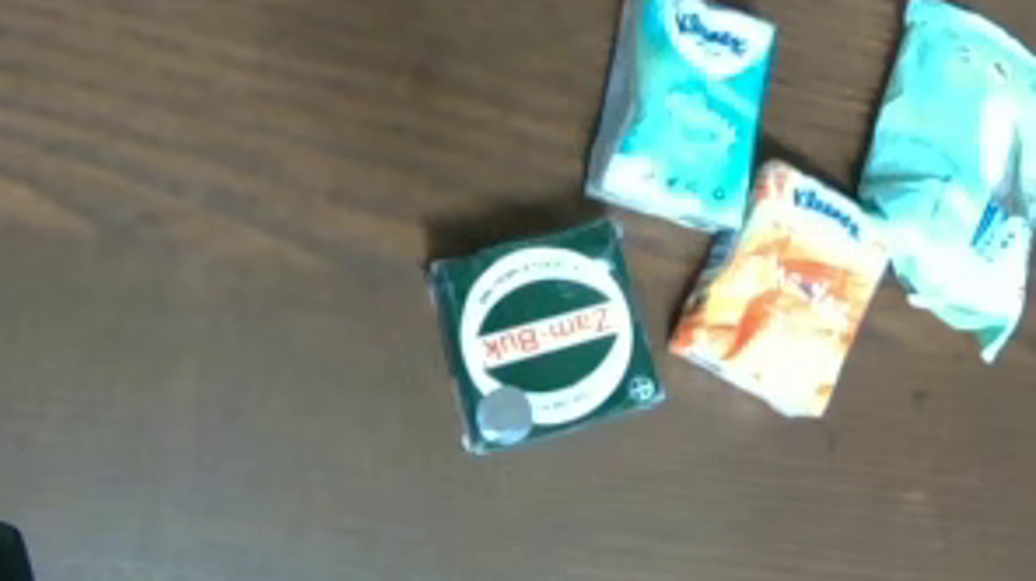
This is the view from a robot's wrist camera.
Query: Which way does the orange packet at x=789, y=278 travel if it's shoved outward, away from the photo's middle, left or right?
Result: Right
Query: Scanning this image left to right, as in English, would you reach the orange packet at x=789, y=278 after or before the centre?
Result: After
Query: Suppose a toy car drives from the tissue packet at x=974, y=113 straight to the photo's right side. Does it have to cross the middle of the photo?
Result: No
